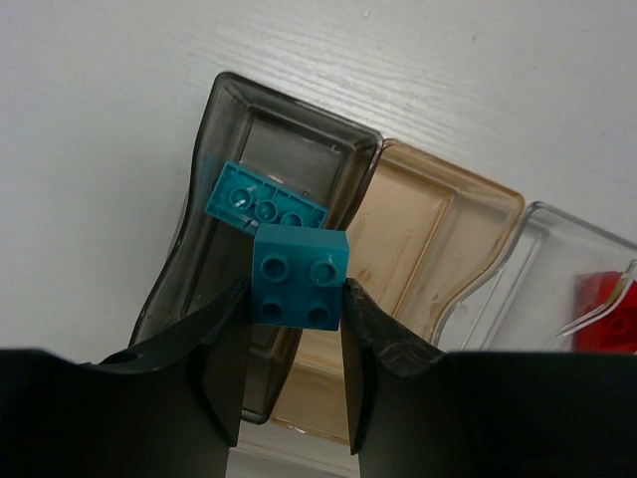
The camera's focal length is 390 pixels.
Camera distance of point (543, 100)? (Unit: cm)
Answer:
The camera is separated from point (543, 100) by 24.6 cm.
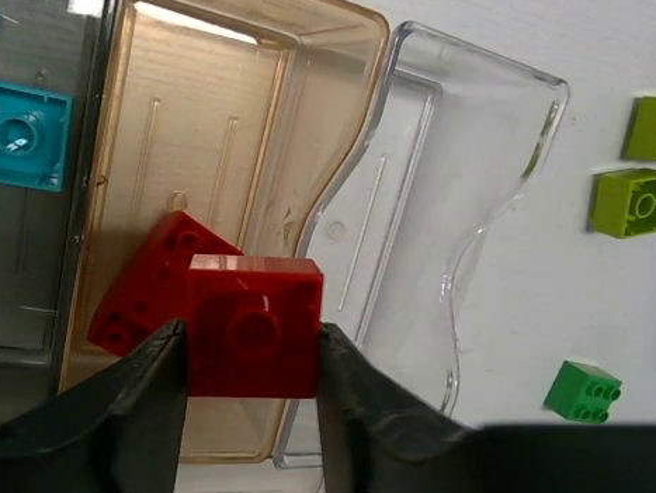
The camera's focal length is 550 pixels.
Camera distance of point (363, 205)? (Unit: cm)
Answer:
The camera is separated from point (363, 205) by 26.2 cm.
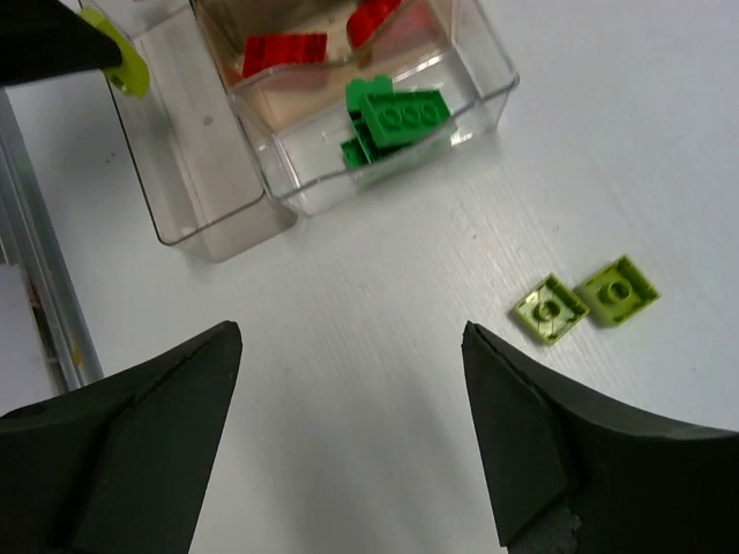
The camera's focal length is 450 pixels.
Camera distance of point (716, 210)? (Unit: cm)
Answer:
The camera is separated from point (716, 210) by 28.3 cm.
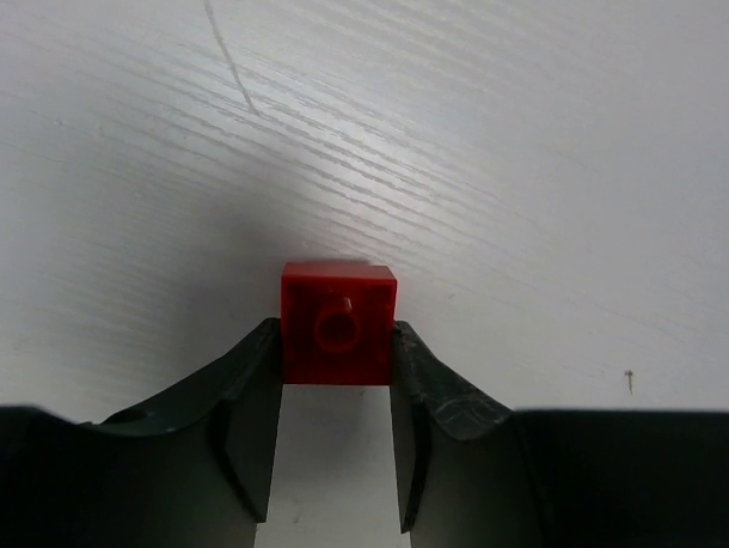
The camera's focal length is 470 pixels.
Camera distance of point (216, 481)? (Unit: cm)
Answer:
The camera is separated from point (216, 481) by 7.4 cm.
